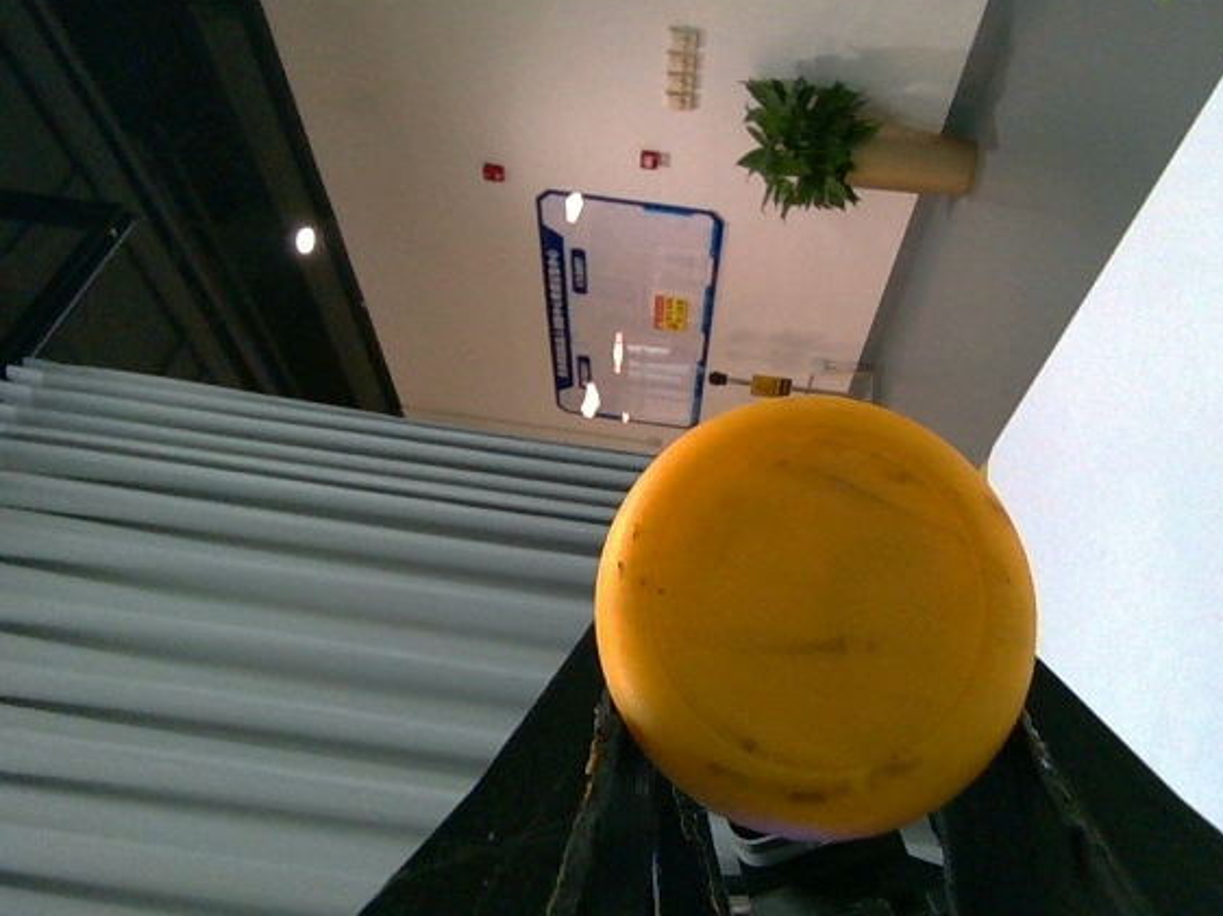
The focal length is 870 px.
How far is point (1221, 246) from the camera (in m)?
0.483
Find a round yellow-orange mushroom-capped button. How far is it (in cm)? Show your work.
Pixel: (814, 595)
Edge pixels: (816, 397), (816, 838)
Size in the image = 838 - 397 = 441 px
Actual size ≈ 3.6 cm
Depth = focal length · actual size / size in the image = 870 · 3.6 / 441 = 7.1 cm
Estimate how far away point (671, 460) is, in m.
0.076
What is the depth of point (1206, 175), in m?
0.508
